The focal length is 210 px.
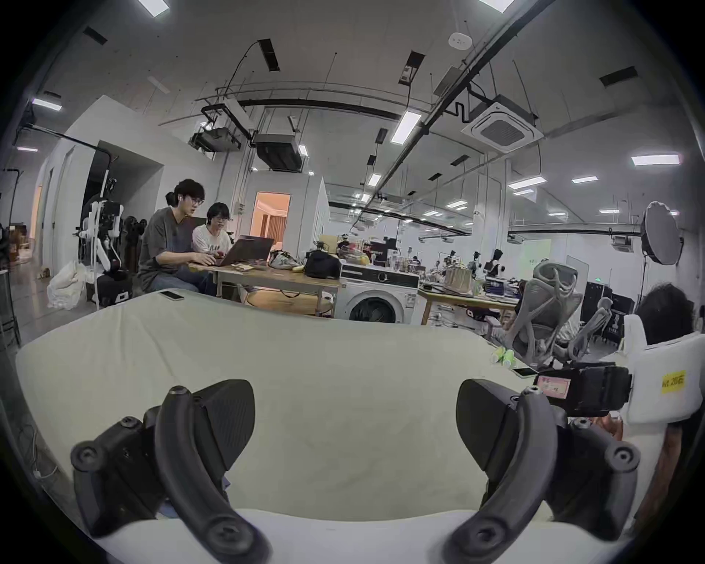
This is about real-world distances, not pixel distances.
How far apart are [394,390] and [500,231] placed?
7.089 metres

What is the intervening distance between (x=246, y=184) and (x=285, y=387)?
672.9 cm

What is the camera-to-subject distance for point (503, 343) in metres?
1.203

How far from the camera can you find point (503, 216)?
5448 mm

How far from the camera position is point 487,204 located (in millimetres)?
5477

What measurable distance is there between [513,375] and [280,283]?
1311 millimetres

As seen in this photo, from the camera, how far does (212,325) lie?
2.354ft

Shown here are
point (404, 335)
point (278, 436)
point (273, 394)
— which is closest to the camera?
point (278, 436)

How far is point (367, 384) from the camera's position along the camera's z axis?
571 millimetres

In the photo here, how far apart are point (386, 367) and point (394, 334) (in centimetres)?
37.0

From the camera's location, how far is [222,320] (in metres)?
0.791

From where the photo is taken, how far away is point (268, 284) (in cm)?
122.2

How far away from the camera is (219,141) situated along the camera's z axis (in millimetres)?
3968

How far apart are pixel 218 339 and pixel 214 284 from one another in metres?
0.929

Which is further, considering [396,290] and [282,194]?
[282,194]

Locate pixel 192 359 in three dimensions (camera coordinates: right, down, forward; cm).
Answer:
(-46.7, 22.4, 46.6)

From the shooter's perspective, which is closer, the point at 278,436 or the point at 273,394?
the point at 278,436

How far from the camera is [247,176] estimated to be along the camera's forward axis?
5376 millimetres

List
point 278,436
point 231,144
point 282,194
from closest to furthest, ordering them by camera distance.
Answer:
1. point 278,436
2. point 231,144
3. point 282,194

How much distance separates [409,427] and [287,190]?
6.599m

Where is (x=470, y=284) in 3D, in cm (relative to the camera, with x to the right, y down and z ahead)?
(96.6, 1.5, 155.3)

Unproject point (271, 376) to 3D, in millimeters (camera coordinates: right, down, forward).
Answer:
(-227, 261, 517)

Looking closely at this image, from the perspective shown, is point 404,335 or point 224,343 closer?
point 224,343
